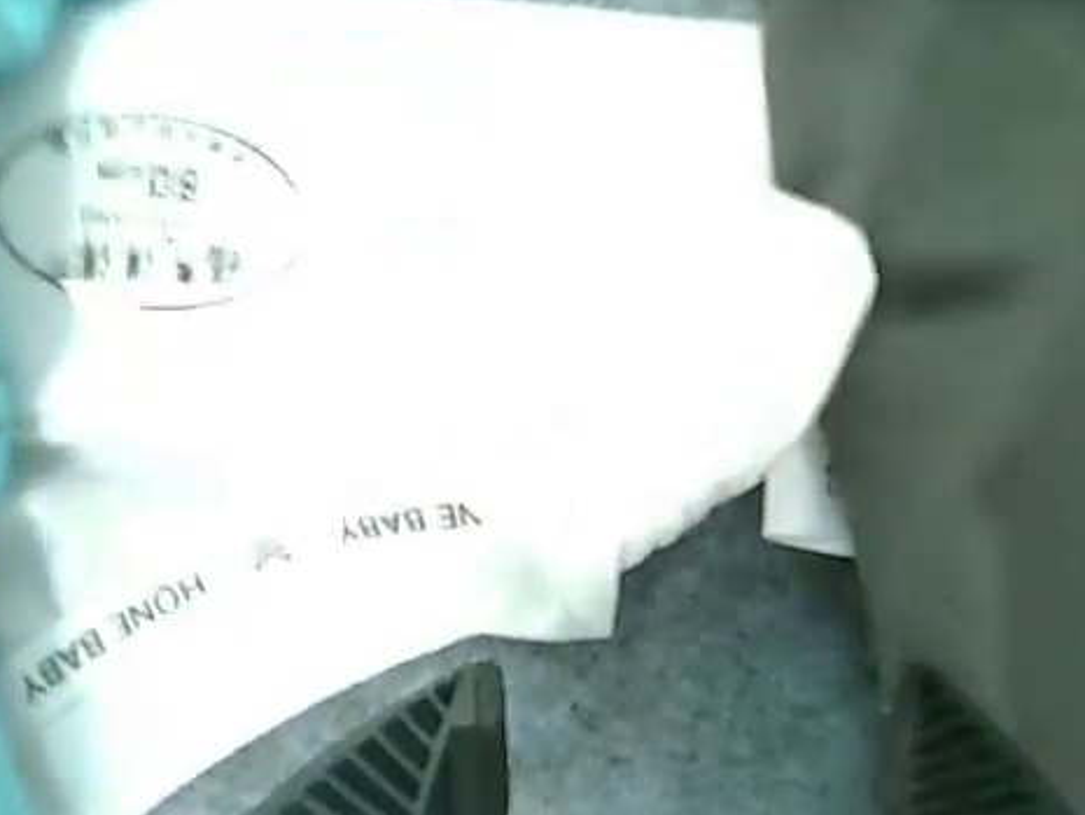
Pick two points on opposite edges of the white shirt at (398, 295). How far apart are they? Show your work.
Actual size: about 10.2 cm
Edges: (16, 466), (766, 132)
Size in pixels = sqrt((766 - 16)^2 + (466 - 132)^2) = 821 px
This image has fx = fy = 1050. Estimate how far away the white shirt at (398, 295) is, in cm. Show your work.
Depth = focal length * actual size / size in pixels = 1050 * 10.2 / 821 = 13.0 cm
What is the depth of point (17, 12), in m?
0.106
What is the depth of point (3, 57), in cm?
10.5
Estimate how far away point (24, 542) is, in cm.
13.4
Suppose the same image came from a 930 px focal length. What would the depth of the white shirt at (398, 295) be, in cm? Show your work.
Depth = focal length * actual size / size in pixels = 930 * 10.2 / 821 = 11.6 cm
